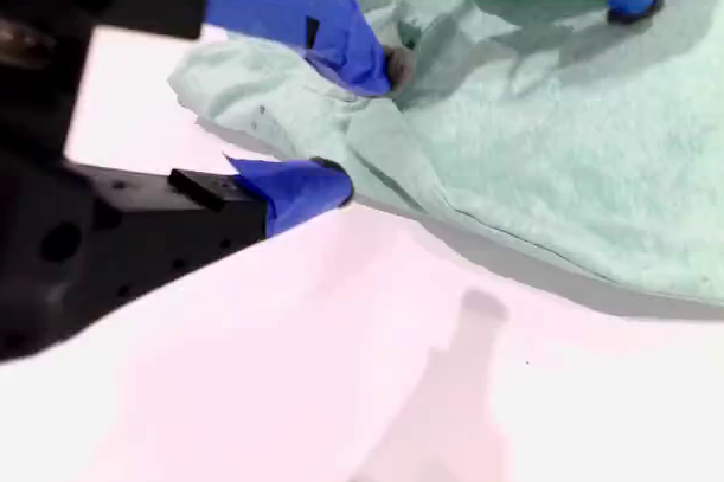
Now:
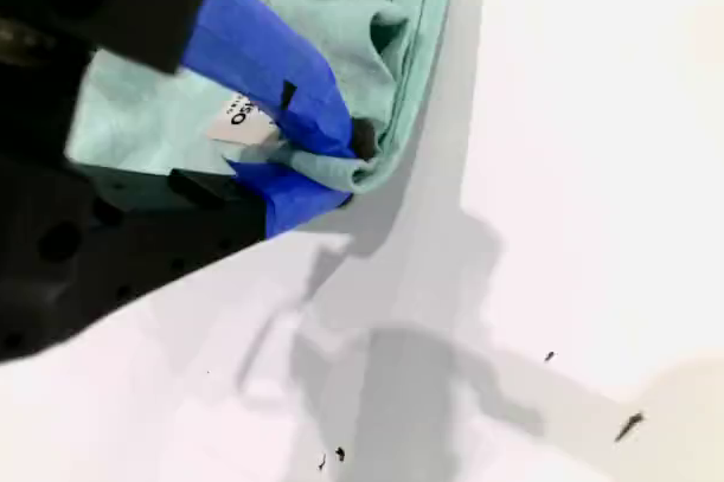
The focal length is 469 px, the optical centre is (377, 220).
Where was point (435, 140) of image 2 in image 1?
out of view
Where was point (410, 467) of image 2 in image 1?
out of view
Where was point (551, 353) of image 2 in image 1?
out of view
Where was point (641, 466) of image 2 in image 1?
out of view
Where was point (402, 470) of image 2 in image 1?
out of view
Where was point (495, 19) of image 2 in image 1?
out of view
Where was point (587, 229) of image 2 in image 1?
out of view
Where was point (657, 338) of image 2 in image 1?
out of view
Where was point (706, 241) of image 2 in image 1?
out of view
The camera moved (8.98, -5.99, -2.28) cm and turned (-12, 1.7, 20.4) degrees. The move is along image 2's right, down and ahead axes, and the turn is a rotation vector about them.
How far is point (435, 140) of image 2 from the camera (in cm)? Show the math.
Same point in image 1: out of view, so can't triangulate
Depth ≈ 11.1 cm
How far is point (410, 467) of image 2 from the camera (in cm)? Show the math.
Same point in image 1: out of view, so can't triangulate
Depth ≈ 12.0 cm
